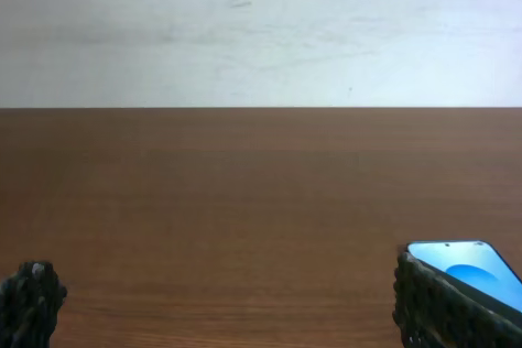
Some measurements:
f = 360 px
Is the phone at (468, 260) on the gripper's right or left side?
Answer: That's right.
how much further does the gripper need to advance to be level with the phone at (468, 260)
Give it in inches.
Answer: The phone at (468, 260): 6.3 in.
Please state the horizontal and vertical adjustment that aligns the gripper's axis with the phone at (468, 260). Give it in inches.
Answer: You'd move 8.0 in to the right and 5.7 in down.
